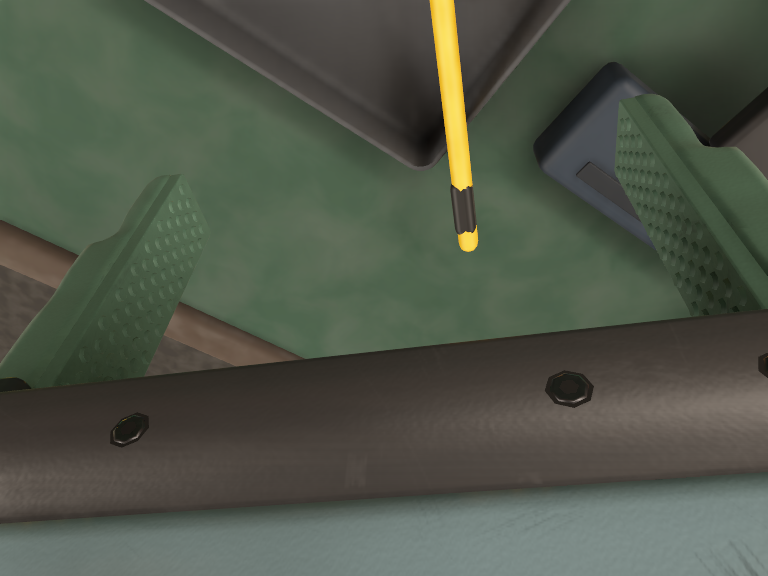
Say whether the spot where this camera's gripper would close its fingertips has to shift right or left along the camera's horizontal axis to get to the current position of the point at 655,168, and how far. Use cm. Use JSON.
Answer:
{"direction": "right", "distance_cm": 5.2}

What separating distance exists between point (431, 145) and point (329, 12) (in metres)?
0.082

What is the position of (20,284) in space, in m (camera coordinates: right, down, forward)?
(-0.989, -0.010, 1.547)

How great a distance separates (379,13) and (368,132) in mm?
56

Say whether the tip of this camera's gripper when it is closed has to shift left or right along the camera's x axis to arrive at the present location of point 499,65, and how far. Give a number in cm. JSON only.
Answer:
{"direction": "right", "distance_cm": 5.2}

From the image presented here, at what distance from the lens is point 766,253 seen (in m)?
0.085

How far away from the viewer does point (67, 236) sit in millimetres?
371

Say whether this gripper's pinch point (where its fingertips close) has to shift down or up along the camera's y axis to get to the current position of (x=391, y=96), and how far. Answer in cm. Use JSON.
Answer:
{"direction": "up", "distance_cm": 7.0}

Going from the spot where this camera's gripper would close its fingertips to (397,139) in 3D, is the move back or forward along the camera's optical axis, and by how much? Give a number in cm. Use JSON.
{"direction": "forward", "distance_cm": 15.1}

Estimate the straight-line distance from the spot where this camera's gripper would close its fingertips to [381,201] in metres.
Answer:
0.197

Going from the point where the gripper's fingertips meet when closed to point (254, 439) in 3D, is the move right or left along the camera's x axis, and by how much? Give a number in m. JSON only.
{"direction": "left", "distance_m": 0.017}

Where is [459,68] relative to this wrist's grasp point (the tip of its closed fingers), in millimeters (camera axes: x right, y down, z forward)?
(31, -68, 107)

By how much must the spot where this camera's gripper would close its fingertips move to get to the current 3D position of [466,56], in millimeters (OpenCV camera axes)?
(38, -86, 135)

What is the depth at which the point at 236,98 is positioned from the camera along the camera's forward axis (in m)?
0.307

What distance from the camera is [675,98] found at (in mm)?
298

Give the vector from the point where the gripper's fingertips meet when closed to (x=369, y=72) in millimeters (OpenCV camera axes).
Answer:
(-10, -80, 142)

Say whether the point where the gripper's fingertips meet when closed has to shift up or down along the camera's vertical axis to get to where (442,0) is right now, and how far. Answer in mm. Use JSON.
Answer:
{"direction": "up", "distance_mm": 91}

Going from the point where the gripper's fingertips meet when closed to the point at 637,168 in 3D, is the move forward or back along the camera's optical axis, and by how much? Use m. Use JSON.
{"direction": "back", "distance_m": 0.023}

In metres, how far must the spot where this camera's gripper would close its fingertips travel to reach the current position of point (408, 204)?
0.198

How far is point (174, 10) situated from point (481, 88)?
144 millimetres
